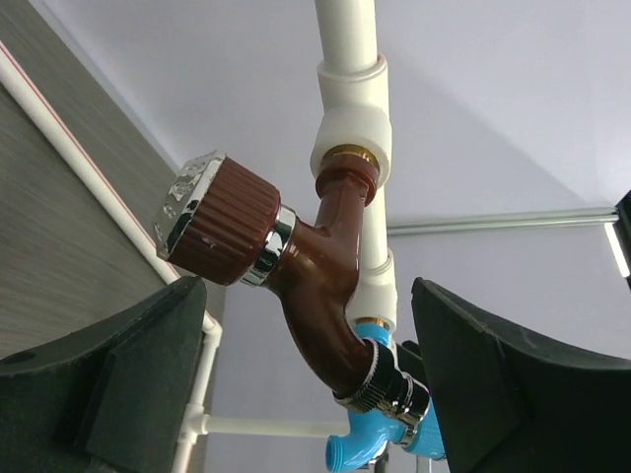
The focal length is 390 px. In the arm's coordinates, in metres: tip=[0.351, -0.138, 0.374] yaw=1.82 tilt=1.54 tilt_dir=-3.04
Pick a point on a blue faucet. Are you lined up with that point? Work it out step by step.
Blue faucet: pixel (349, 452)
Spot straight below the gripper: left of the image
Error right in the image: about 0.133 m
Error up in the image: about -0.051 m
Image right, in the arm's axes = (cos(yaw), sin(yaw)) = (cos(1.82), sin(1.82)) = (-0.247, 0.969)
Image up, in the arm's axes = (-sin(yaw), cos(yaw)) = (-0.969, -0.247)
Move = error right * image right + error up * image up = 0.133 * (-0.247, 0.969) + (-0.051) * (-0.969, -0.247) = (0.017, 0.141) m
New position = tip + move = (0.351, -0.138) + (0.017, 0.141) = (0.368, 0.003) m
Length of the move = sqrt(0.017^2 + 0.141^2) = 0.142 m
Lined up (within 0.02 m)? 0.142 >= 0.02, so no
